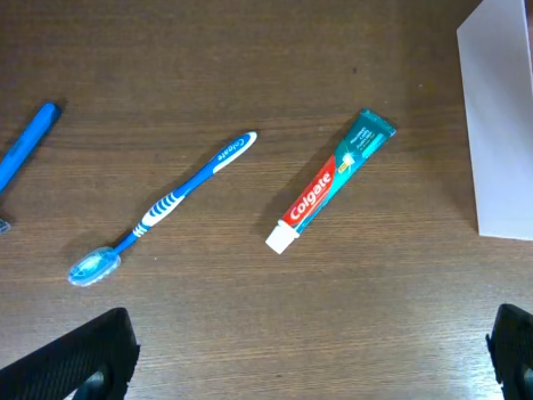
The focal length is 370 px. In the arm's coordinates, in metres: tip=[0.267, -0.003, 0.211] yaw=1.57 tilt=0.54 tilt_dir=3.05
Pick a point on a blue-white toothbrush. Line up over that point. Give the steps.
Blue-white toothbrush: pixel (99, 263)
Where the gripper would land: (301, 257)
Offset right in the image ≈ -0.158 m
Offset up in the image ≈ -0.004 m
Image right, in the arm's axes = (cos(yaw), sin(yaw)) = (cos(1.57), sin(1.57)) = (0.001, 1.000)
Image up, in the arm's axes = (-sin(yaw), cos(yaw)) = (-1.000, 0.001)
Move = offset right × image right + offset up × image up = -0.158 × (0.001, 1.000) + (-0.004) × (-1.000, 0.001) = (0.004, -0.158) m
Target = tip + move = (0.267, -0.003) + (0.004, -0.158) = (0.271, -0.161) m
Distance to move = √(0.004² + (-0.158)²) = 0.158 m
Lined up to begin with (within 0.02 m)? 0.158 ≥ 0.02, so no
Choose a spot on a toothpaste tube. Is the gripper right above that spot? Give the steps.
Toothpaste tube: pixel (372, 131)
Where the gripper would land: (301, 257)
Offset right in the image ≈ 0.061 m
Offset up in the image ≈ 0.107 m
Image right, in the arm's axes = (cos(yaw), sin(yaw)) = (cos(1.57), sin(1.57)) = (0.001, 1.000)
Image up, in the arm's axes = (-sin(yaw), cos(yaw)) = (-1.000, 0.001)
Move = offset right × image right + offset up × image up = 0.061 × (0.001, 1.000) + 0.107 × (-1.000, 0.001) = (-0.107, 0.061) m
Target = tip + move = (0.267, -0.003) + (-0.107, 0.061) = (0.160, 0.058) m
Distance to move = √((-0.107)² + 0.061²) = 0.123 m
Lined up (within 0.02 m)? 0.123 ≥ 0.02, so no
